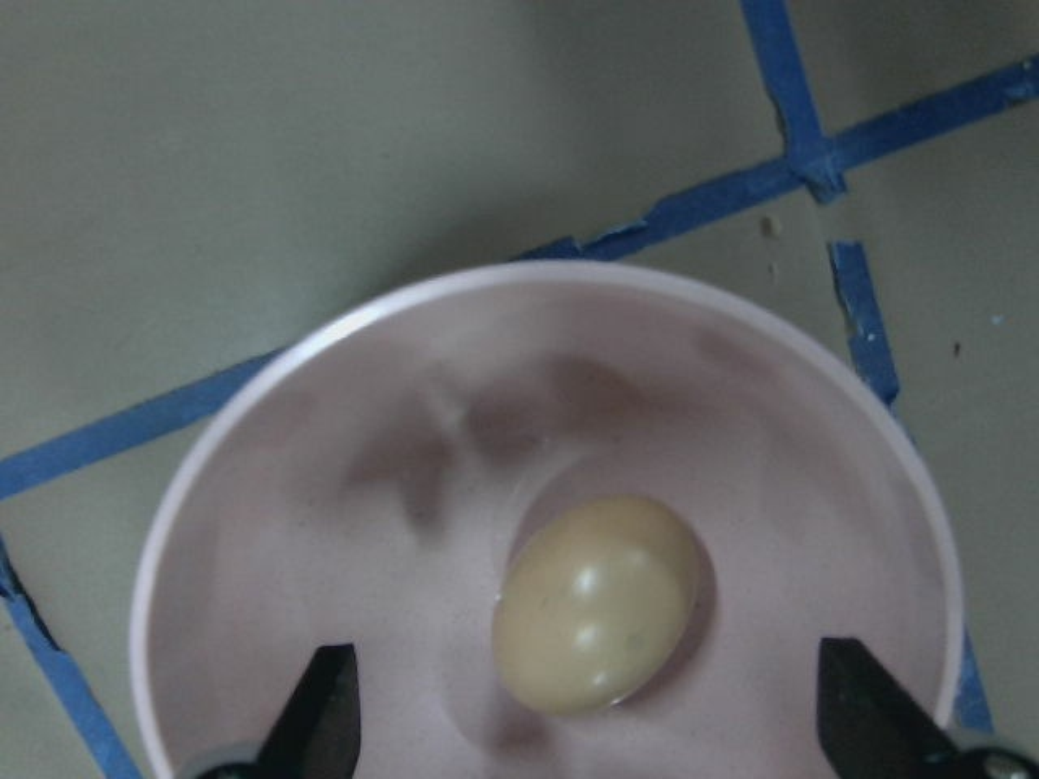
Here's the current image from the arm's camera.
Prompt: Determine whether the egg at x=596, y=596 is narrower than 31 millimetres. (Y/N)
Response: N

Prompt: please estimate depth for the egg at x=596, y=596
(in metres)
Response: 0.17 metres

